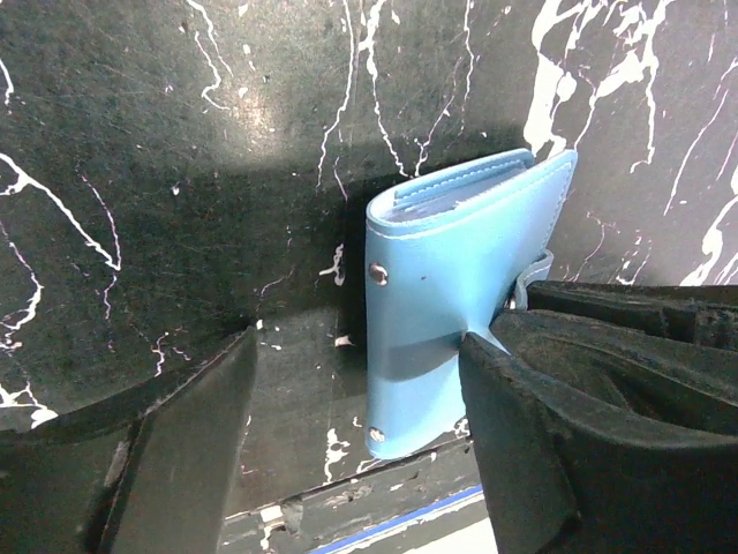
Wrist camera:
What's the depth of the spot at pixel column 403, row 298 in this frame in centimeters?
12.6cm.
the depth at the spot at pixel column 481, row 504 in centimeters?
32.2cm.
camera to the spot at pixel column 233, row 311 distance pls
[centimeters]
14.0cm.
